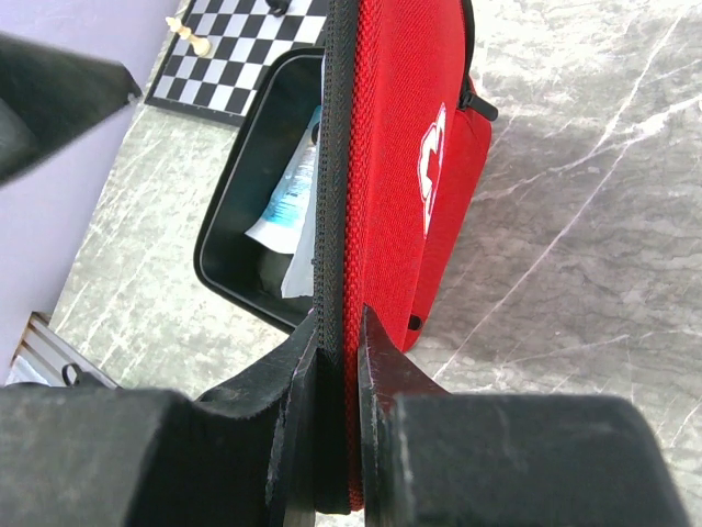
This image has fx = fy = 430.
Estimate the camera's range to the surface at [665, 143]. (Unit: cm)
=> In this image, the depth of the surface at [665, 143] is roughly 33 cm.
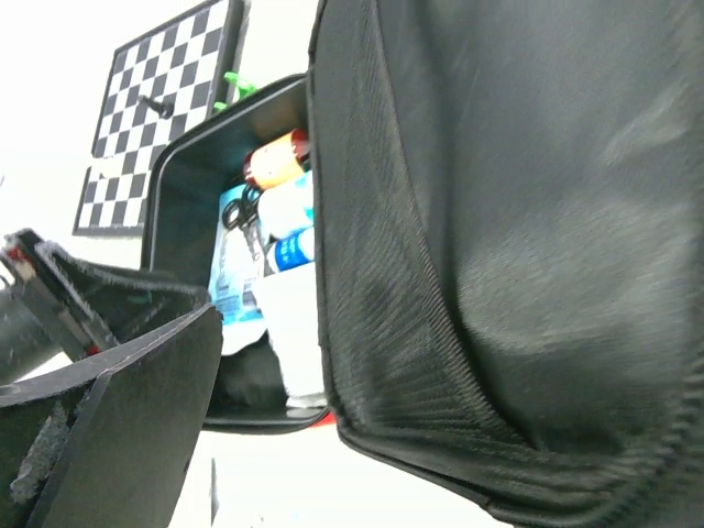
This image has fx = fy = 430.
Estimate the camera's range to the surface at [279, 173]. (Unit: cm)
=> In this image, the depth of the surface at [279, 173] is roughly 37 cm.
